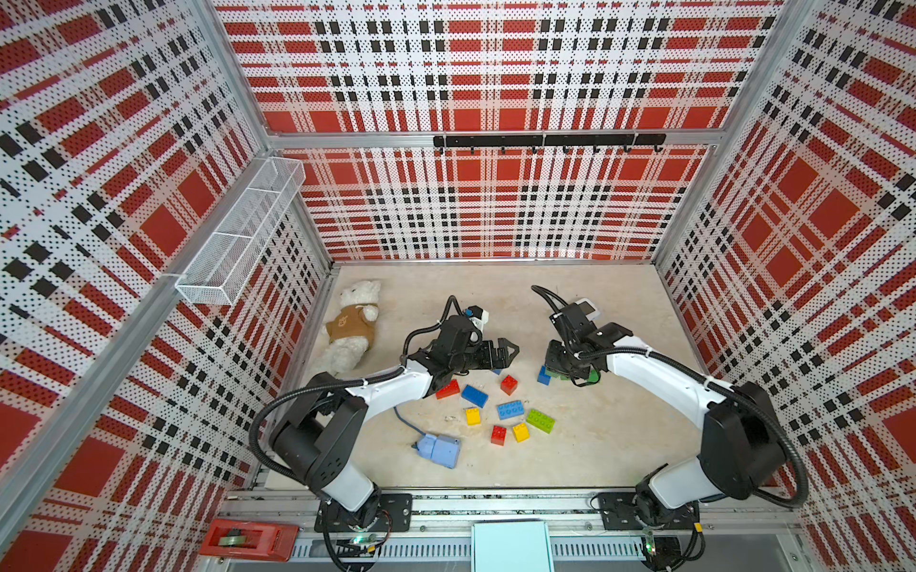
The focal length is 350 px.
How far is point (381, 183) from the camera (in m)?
1.04
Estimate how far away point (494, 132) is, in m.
0.93
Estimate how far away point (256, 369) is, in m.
0.89
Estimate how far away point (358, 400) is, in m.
0.48
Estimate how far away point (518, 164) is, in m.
1.00
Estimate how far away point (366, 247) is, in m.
1.23
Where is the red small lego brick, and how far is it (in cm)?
(508, 384), 90.5 cm
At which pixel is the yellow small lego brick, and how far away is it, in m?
(520, 431), 0.852 m
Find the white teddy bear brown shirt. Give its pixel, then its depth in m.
(350, 335), 0.951 m
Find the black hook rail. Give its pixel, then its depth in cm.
(626, 141), 90.9 cm
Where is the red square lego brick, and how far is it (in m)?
(499, 434), 0.824 m
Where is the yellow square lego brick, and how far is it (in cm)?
(473, 415), 87.2 cm
